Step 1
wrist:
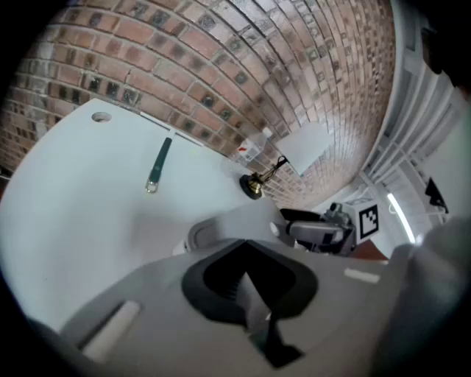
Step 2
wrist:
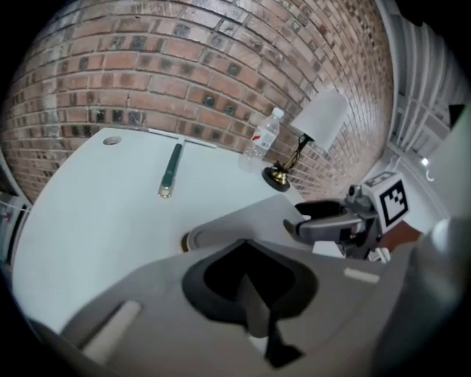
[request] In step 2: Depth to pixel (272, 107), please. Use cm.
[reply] 37.9 centimetres
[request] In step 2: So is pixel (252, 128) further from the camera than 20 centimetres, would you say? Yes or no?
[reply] yes
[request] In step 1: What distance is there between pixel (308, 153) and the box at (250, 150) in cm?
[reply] 20.2 centimetres
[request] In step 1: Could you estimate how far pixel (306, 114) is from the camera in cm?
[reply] 43.9 centimetres
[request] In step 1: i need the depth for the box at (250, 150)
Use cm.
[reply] 34.5 centimetres
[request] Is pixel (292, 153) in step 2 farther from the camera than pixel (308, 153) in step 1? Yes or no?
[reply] yes
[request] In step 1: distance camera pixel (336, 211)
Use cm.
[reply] 18.0 centimetres
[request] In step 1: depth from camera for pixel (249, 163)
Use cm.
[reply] 62.6 centimetres
